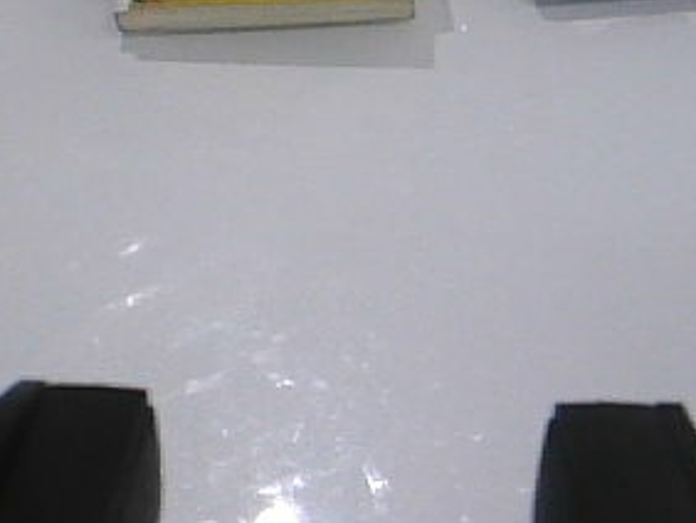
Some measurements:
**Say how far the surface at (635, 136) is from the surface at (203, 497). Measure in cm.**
25.5

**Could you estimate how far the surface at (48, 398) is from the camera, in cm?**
11.4

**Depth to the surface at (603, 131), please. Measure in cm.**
54.8

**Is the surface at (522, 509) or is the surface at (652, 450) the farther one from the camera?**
surface at (522, 509)

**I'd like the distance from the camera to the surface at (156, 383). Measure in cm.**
46.4

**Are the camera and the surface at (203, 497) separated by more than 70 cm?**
no

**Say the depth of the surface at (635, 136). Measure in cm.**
54.4

